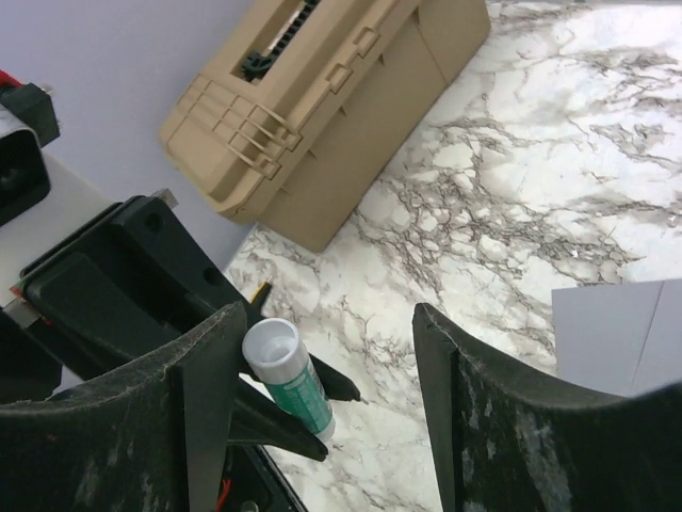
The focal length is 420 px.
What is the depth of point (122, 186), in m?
0.61
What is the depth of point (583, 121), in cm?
46.9
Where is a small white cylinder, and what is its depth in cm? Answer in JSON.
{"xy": [273, 349], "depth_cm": 14.9}
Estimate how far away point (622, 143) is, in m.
0.44
